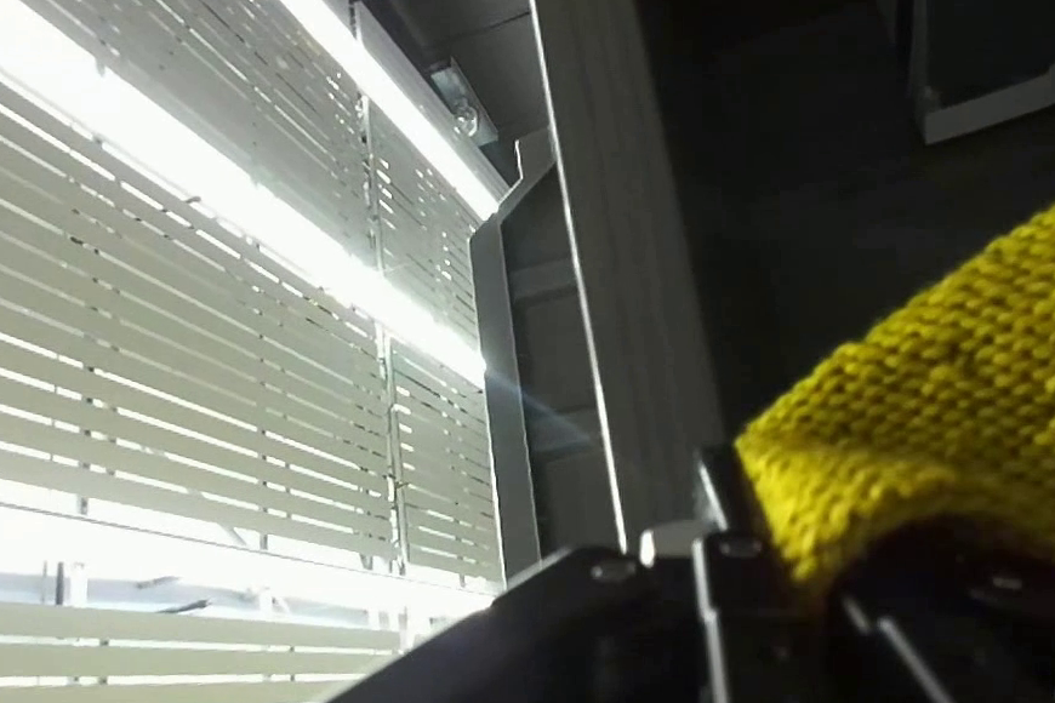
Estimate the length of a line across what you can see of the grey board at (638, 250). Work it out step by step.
Real size: about 2.5 cm
Opposite edges: (574, 261), (686, 242)
Size in pixels = sqrt((686 - 574)^2 + (261 - 242)^2) = 114 px
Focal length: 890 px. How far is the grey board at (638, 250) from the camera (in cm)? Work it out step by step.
Distance from the camera = focal length * real size / size in pixels = 890 * 2.5 / 114 = 19.5 cm
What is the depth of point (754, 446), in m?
0.151
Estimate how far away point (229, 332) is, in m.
4.243
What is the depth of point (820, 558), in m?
0.124
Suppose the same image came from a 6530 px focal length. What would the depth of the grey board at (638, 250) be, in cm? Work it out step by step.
Distance from the camera = focal length * real size / size in pixels = 6530 * 2.5 / 114 = 143.2 cm
